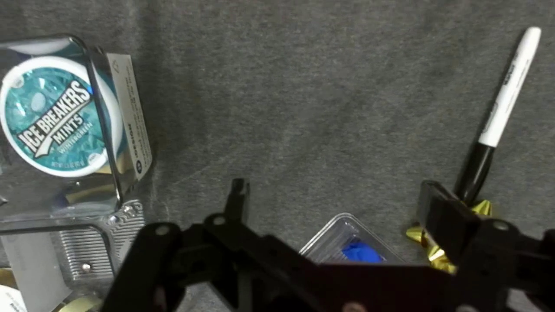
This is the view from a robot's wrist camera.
how far away is the surface at x=208, y=294 from the marker at x=507, y=95
(in inches) Leave out the unit.
11.8
Depth estimate for the marker at x=507, y=95, please. (in inches) Leave out the unit.
9.5
Which object, the surface at x=437, y=191 or the surface at x=110, y=34, has more distance to the camera?
surface at x=110, y=34
What depth would a depth sensor at the camera report for the surface at x=208, y=294? (in inches) Leave out the unit.
11.7
Give me the depth of the surface at x=537, y=191. (in inches) Leave out the unit.
10.6
